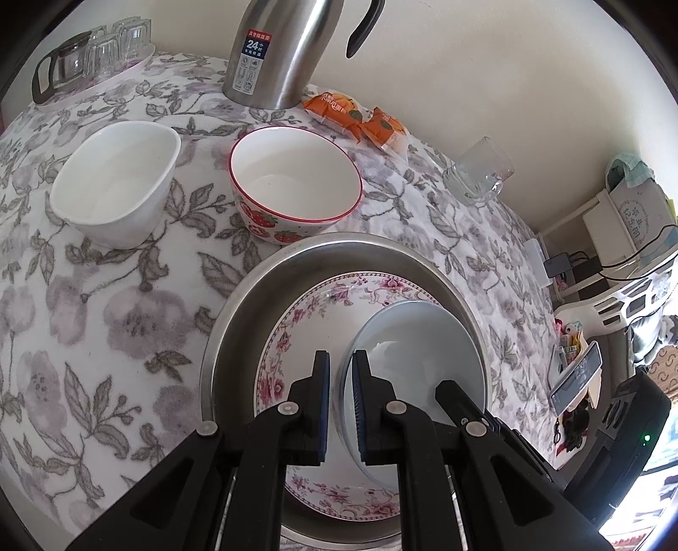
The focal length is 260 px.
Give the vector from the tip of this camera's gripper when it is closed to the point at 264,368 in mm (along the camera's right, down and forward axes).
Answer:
(-40, 8, 4)

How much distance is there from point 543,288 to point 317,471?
2.021 ft

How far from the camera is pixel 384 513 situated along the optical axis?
0.126 m

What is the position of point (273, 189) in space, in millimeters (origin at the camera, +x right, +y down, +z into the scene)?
(-64, -103, 241)

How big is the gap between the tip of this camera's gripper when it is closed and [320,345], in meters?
0.049

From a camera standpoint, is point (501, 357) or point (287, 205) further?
point (501, 357)

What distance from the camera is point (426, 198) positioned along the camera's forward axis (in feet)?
1.159

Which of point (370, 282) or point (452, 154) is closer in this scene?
point (370, 282)

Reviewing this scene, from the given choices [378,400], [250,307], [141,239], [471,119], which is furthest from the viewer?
[471,119]

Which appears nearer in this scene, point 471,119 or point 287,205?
point 287,205

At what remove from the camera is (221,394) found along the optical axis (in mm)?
119

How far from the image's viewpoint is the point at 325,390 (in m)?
0.090

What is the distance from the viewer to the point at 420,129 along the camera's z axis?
0.446 metres

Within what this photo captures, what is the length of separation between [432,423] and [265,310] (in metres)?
0.111

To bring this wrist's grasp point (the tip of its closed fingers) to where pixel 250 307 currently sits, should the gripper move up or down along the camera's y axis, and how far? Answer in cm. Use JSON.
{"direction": "up", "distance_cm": 2.6}

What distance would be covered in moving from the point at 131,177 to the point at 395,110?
47.0cm

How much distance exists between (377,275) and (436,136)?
451mm

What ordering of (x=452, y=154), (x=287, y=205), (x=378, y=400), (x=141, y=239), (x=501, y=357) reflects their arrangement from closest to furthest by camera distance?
(x=378, y=400), (x=141, y=239), (x=287, y=205), (x=501, y=357), (x=452, y=154)

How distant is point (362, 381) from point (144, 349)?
16.2 centimetres

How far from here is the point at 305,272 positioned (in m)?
0.167

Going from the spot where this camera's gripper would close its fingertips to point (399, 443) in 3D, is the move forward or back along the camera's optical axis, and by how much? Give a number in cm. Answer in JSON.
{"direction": "back", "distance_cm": 6.5}

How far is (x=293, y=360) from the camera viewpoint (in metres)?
0.162

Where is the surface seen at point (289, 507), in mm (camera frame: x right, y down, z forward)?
(-27, 123, 108)

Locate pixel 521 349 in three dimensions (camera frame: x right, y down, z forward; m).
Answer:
(0.303, 0.095, 0.344)

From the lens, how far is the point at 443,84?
13.52 inches

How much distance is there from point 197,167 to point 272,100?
15.8cm

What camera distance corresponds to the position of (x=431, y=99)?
0.379 metres
